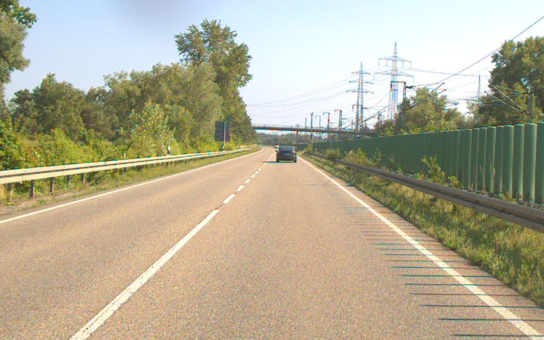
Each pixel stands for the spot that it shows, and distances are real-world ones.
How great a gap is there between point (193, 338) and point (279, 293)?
2.19 meters

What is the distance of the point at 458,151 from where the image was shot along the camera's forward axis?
773 inches

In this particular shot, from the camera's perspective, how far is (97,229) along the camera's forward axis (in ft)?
49.9

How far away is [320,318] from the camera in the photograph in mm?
7601

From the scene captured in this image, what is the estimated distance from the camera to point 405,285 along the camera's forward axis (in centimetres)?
945

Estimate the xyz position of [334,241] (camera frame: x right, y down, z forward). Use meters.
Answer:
(1.01, 1.09, 13.86)

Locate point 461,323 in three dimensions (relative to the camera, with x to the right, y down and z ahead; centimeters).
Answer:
(165, 128, 749)

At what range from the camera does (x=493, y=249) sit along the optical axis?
11541 millimetres

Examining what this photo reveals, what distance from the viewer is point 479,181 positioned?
1708cm

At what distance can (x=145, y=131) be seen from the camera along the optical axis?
54.9 m

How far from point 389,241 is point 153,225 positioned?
187 inches

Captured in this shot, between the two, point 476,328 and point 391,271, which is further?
point 391,271

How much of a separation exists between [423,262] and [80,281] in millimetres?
4579

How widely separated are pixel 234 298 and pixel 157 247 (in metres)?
4.39

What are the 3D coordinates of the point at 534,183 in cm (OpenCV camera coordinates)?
(420, 21, 1361)

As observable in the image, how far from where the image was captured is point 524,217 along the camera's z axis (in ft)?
42.1

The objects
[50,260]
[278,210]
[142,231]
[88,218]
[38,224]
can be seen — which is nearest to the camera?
[50,260]

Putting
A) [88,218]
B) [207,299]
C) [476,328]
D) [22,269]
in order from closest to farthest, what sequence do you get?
[476,328]
[207,299]
[22,269]
[88,218]

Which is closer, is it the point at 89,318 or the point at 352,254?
the point at 89,318

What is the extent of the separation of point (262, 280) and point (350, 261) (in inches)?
76.6

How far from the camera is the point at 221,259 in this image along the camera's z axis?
37.4ft

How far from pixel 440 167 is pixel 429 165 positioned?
324 centimetres

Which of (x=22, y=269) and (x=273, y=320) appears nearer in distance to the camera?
(x=273, y=320)
